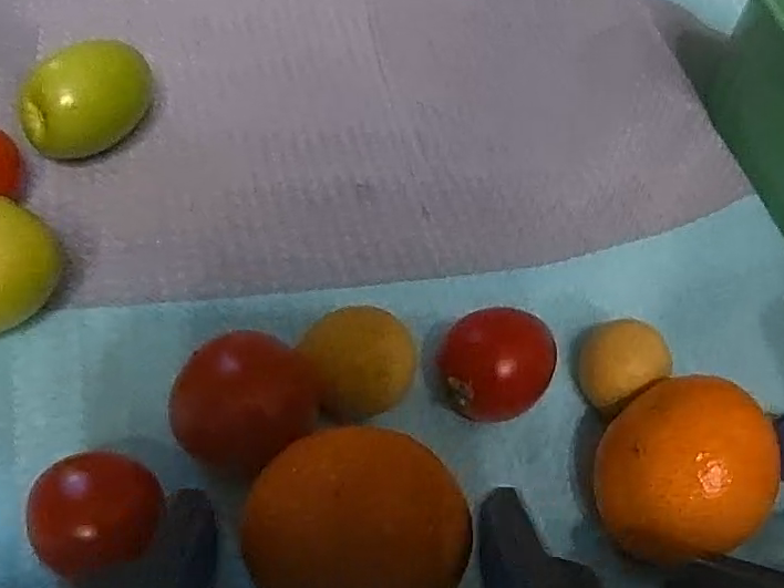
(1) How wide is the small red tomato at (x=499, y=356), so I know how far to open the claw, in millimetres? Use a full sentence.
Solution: The physical width of the small red tomato at (x=499, y=356) comes out to 29 mm.
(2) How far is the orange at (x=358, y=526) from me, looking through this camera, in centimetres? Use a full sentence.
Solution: Measured from the camera, the orange at (x=358, y=526) is 10.7 cm away.
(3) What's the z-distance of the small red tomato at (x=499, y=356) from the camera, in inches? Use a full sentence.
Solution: The small red tomato at (x=499, y=356) is at a depth of 6.0 in.
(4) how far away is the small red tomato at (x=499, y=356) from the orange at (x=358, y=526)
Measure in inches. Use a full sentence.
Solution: The vector from the orange at (x=358, y=526) to the small red tomato at (x=499, y=356) has a length of 2.4 in.
